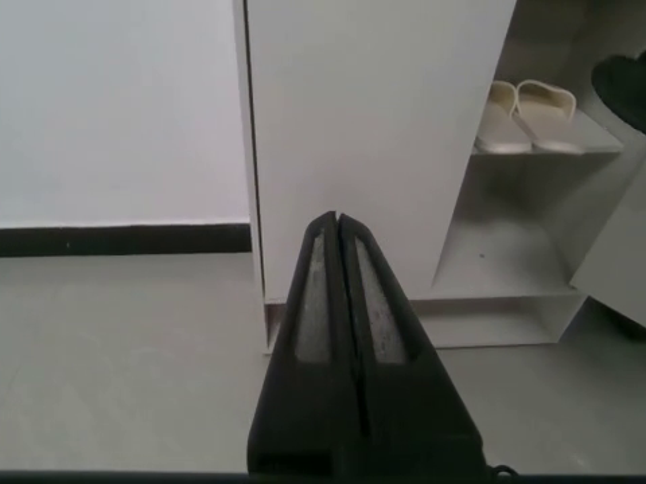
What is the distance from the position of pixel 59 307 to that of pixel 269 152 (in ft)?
2.020

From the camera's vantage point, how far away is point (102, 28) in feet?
2.207

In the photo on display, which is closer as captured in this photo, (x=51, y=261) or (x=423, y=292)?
(x=423, y=292)

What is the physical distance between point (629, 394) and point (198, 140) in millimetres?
885

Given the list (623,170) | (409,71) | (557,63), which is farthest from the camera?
(557,63)

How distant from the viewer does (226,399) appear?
72.2 cm

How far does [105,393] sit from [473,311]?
2.215 feet

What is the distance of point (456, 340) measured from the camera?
0.813 m

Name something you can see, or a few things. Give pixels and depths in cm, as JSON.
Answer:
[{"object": "floor", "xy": [74, 363], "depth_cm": 75.8}]

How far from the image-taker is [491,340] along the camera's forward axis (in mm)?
822

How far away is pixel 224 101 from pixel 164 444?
57.0 cm

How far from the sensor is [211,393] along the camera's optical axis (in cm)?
72.8

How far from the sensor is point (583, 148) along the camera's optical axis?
61.0cm

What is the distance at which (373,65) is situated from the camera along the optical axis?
0.454m

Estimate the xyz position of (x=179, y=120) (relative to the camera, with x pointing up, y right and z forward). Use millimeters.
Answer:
(217, -256, 778)

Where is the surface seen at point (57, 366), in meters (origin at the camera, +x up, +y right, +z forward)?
(-0.220, -0.469, 0.752)

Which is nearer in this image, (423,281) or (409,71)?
(409,71)

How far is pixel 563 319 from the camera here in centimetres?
79.7
